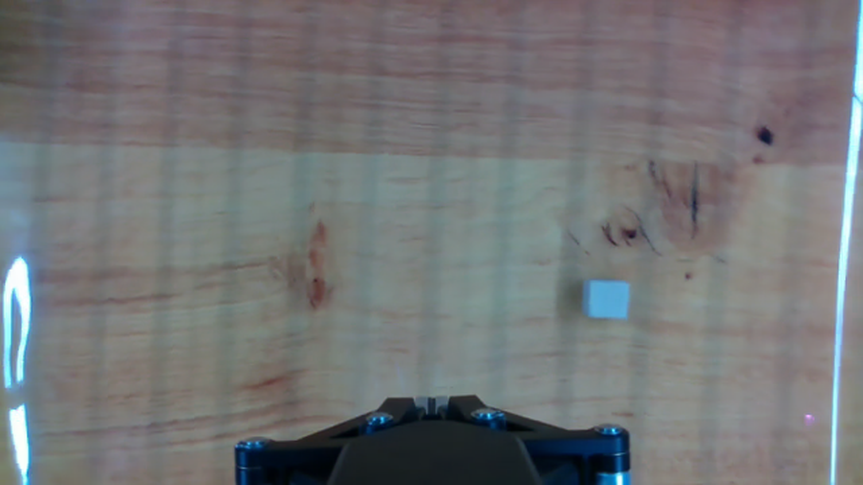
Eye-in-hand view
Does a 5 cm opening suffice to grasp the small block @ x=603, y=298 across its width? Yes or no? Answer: yes
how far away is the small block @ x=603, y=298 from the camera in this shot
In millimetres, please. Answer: The depth is 330 mm.
